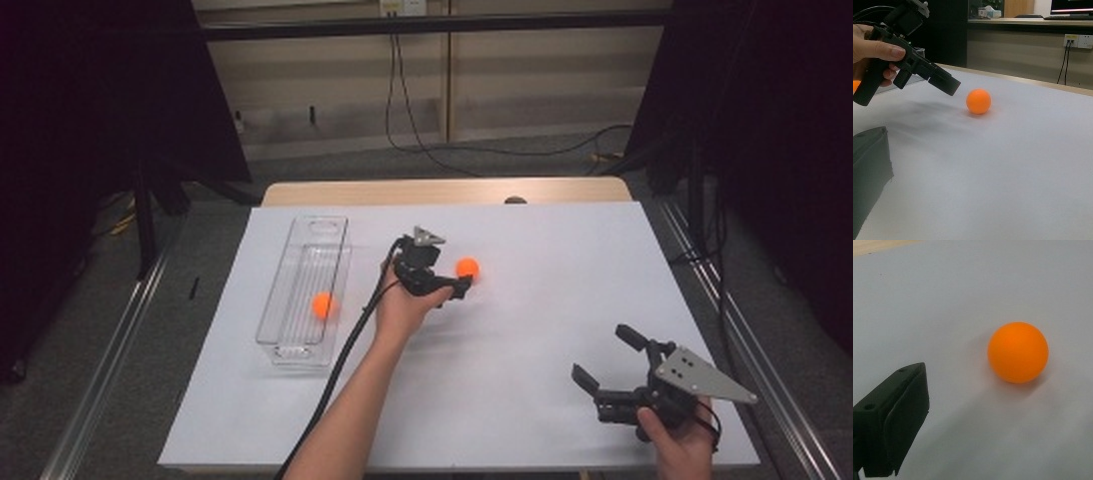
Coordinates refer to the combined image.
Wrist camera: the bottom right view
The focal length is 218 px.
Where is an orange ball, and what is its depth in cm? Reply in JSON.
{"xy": [1019, 352], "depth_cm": 12.9}
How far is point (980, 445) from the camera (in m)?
0.128
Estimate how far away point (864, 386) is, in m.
0.139
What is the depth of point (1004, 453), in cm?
12.7
